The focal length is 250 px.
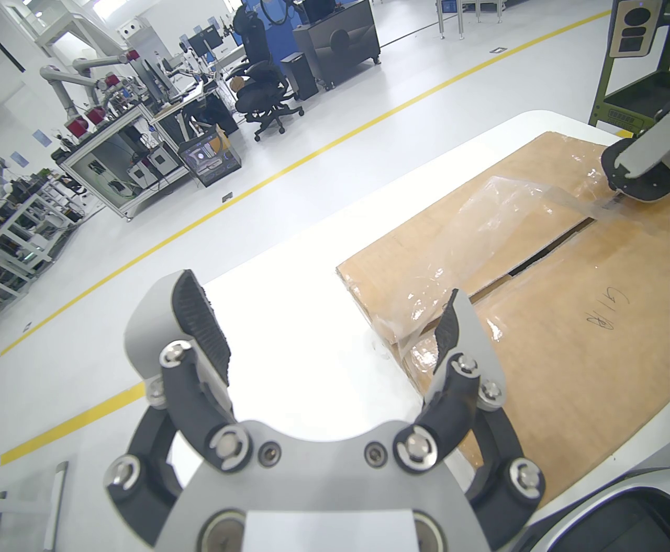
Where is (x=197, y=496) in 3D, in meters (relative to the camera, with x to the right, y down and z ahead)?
(-0.028, 0.047, 0.051)

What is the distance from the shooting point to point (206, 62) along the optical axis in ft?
13.792

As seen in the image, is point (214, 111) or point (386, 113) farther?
point (214, 111)

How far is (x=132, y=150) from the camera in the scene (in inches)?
114.57

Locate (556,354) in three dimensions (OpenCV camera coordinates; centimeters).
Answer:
(15.8, 5.2, 16.2)

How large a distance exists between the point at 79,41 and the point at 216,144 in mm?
4597

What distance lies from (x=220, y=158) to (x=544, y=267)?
2967mm

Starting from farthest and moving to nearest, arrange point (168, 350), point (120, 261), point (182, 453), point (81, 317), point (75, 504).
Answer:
point (120, 261), point (81, 317), point (75, 504), point (182, 453), point (168, 350)

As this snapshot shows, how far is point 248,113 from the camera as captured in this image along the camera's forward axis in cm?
277.5

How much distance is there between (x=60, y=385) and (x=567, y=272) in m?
2.630

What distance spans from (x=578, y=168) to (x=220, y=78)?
553.2 centimetres

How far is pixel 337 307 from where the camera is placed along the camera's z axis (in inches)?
17.81

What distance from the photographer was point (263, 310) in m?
0.515

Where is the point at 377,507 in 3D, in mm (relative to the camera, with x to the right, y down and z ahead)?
(11, 48, 50)

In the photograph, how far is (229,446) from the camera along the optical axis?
5.6 centimetres

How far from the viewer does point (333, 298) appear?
0.467 m

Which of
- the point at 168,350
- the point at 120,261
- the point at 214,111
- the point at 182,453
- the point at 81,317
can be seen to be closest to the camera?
the point at 168,350

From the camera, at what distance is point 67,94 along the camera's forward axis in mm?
2470

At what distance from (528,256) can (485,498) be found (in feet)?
0.689

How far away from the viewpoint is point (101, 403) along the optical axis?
137.8cm

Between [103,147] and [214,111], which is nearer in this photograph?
[103,147]

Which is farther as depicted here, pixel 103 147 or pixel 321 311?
pixel 103 147

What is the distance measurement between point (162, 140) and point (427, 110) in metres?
2.931
